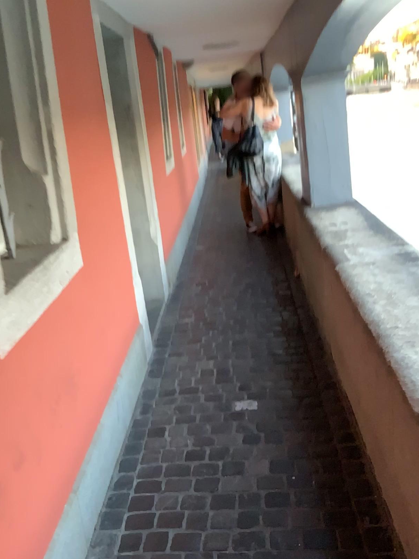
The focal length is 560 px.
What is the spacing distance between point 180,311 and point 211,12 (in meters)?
1.98

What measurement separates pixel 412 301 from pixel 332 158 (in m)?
2.07

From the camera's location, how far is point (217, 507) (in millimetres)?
1992

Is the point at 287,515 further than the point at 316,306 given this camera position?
No

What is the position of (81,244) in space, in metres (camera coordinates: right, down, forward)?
(-0.53, -0.15, 2.29)

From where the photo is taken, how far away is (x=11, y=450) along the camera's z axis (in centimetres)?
142

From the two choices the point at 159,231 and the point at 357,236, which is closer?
the point at 357,236

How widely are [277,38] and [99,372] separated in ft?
9.31

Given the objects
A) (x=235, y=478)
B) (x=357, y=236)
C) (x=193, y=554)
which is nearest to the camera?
(x=193, y=554)

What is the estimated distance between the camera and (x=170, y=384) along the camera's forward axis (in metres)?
2.93

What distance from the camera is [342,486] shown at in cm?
203

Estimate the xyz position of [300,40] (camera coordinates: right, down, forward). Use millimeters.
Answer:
(547, -1430, 3312)

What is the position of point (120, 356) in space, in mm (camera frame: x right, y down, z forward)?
(-423, 366, 2665)

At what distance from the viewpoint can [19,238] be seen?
2.01 metres

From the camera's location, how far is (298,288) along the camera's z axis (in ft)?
13.6

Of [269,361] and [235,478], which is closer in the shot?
[235,478]

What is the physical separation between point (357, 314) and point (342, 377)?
0.60 m

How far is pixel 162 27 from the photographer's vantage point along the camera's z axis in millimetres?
3854

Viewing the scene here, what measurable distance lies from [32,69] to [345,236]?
5.92 ft

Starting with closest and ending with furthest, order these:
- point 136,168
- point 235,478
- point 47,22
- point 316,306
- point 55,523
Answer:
point 55,523 → point 47,22 → point 235,478 → point 316,306 → point 136,168

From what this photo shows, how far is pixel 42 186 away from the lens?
198 centimetres

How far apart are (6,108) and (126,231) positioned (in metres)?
1.24

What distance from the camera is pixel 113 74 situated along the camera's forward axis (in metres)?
3.38
